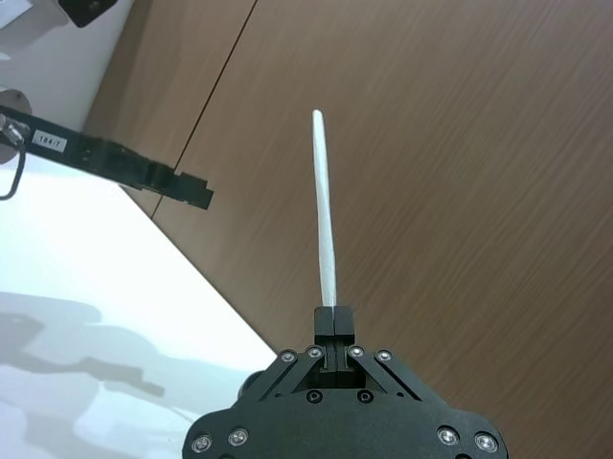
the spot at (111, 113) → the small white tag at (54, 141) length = 0.666 m
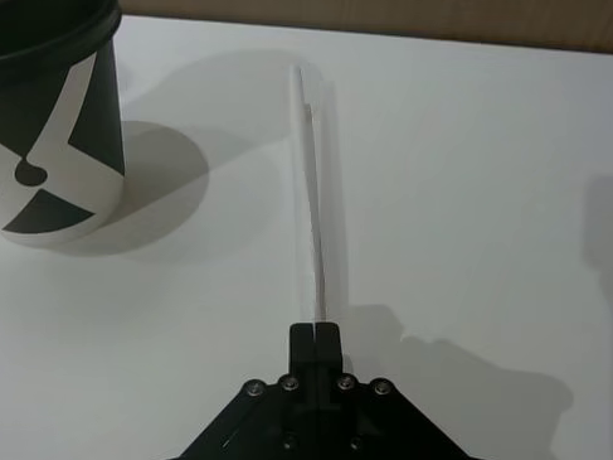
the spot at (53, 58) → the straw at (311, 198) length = 0.128 m
